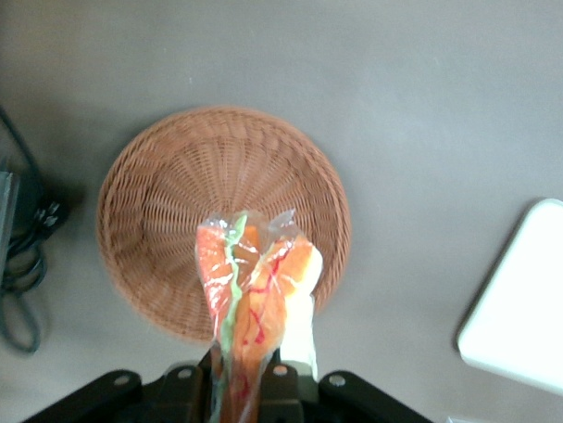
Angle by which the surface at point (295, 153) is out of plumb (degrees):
28
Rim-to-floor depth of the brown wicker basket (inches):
1.6
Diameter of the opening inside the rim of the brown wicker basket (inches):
10.5
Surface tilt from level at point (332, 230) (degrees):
59
